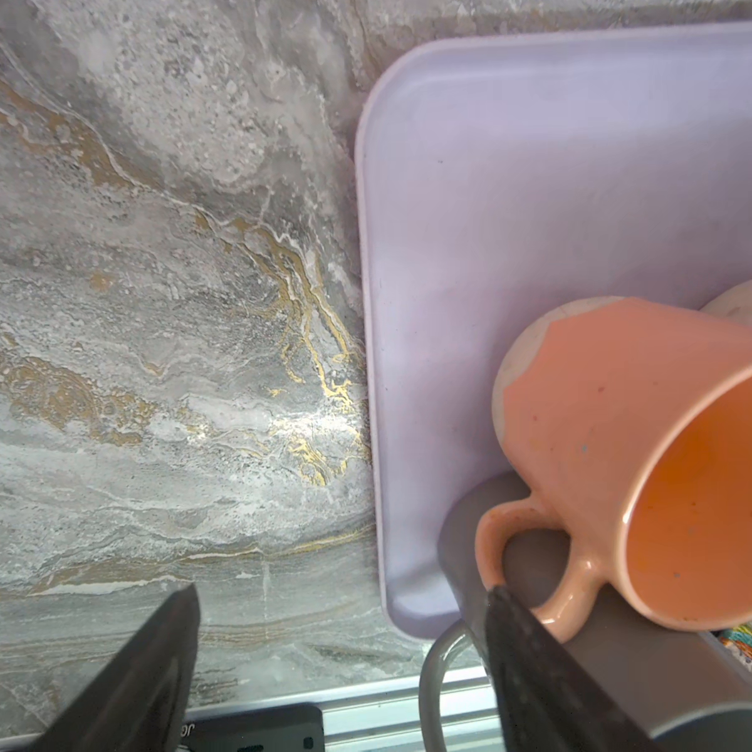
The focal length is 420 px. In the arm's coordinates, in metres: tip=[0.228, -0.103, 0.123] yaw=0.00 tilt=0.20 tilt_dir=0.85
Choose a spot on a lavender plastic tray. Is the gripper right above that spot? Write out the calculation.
Lavender plastic tray: pixel (592, 163)
Where the gripper would land: (311, 406)
Error right in the picture ≈ 0.121 m
Error up in the picture ≈ 0.098 m
Picture right, in the arm's axes = (cos(yaw), sin(yaw)) = (cos(0.00), sin(0.00)) = (1.000, 0.000)
Picture up, in the arm's axes = (-sin(yaw), cos(yaw)) = (0.000, 1.000)
Move = error right * picture right + error up * picture up = 0.121 * (1.000, 0.000) + 0.098 * (0.000, 1.000) = (0.121, 0.098) m
Goal = tip + move = (0.228, -0.103) + (0.121, 0.098) = (0.349, -0.005) m
Distance to move = sqrt(0.121^2 + 0.098^2) = 0.156 m
Lined up (within 0.02 m)? 0.156 >= 0.02, so no
